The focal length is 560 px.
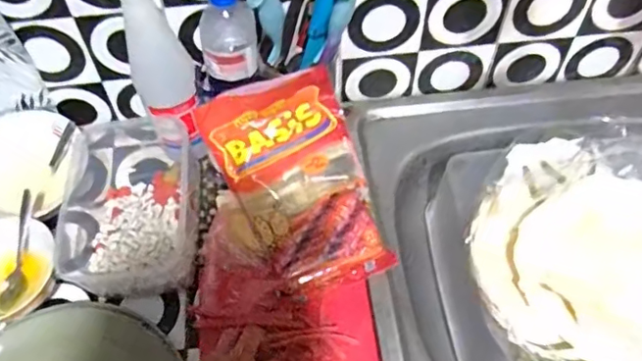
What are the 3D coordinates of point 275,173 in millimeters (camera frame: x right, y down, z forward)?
(-48, -8, 595)

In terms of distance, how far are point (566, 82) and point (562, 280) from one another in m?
0.336

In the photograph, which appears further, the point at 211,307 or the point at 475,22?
the point at 475,22

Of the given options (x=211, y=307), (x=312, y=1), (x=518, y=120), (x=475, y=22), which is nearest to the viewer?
(x=312, y=1)

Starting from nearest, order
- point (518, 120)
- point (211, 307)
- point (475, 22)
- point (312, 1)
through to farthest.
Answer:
1. point (312, 1)
2. point (211, 307)
3. point (475, 22)
4. point (518, 120)

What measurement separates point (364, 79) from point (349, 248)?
0.240m

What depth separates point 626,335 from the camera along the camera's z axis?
1.687ft

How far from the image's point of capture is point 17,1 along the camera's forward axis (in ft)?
1.886

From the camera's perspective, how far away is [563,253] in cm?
55.2

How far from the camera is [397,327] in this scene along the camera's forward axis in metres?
0.592

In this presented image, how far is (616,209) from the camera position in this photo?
58.4 centimetres

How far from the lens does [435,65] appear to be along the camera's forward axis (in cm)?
72.6

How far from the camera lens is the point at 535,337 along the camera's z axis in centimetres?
54.0

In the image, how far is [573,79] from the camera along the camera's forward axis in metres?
0.770

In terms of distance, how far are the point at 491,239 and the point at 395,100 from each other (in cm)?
24.8

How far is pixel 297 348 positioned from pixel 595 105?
1.600ft

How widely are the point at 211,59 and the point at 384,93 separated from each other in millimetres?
250

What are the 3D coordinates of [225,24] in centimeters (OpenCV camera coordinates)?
(-10.4, -17.0, 60.9)

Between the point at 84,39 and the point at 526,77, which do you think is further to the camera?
the point at 526,77

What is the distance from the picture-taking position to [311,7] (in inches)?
21.88

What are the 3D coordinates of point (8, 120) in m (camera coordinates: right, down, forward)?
(-0.389, -0.075, 0.684)

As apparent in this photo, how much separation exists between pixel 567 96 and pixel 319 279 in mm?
412

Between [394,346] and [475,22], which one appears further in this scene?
[475,22]
